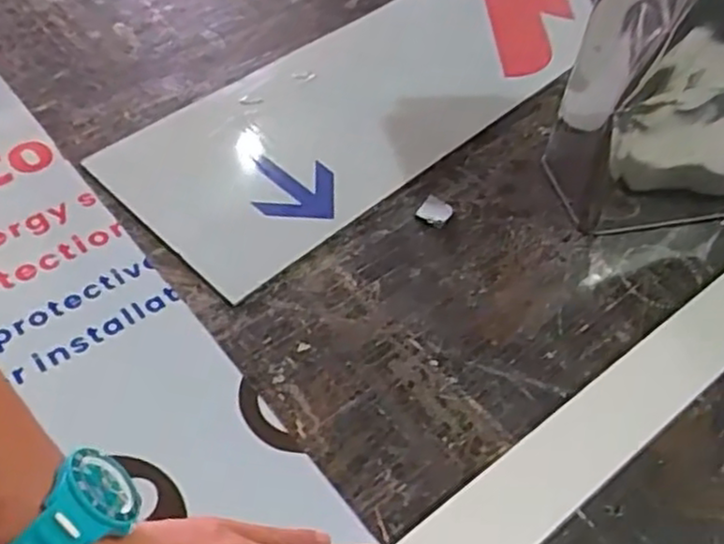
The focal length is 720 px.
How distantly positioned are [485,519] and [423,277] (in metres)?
0.21

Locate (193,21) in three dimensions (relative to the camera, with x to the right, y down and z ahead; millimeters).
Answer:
(-187, -278, 801)

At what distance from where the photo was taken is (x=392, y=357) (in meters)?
0.53

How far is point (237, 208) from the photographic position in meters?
0.61

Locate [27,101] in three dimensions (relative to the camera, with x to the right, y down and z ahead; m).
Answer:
(-0.318, -0.161, 0.686)

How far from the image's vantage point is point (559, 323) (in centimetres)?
55.6

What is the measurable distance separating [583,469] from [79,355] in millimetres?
349

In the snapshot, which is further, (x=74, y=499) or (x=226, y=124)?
(x=226, y=124)

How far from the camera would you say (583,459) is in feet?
1.49

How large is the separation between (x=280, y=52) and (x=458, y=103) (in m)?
0.20

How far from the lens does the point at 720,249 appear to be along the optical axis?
61.6cm

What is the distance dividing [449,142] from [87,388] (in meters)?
0.38

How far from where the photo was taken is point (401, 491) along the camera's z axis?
0.46 meters

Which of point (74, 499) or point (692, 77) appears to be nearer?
point (74, 499)

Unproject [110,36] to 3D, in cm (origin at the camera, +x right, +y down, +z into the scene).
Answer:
(-26.1, -24.5, 75.2)

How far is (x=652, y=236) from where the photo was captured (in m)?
0.62

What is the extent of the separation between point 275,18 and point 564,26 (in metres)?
0.32

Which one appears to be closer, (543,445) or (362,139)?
(543,445)

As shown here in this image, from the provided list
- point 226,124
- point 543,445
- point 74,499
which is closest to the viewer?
point 74,499

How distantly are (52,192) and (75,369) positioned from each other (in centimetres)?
18.1

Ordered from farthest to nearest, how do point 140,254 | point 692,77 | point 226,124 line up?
point 226,124 → point 140,254 → point 692,77

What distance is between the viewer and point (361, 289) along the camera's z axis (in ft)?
1.86

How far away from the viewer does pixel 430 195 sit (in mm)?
626
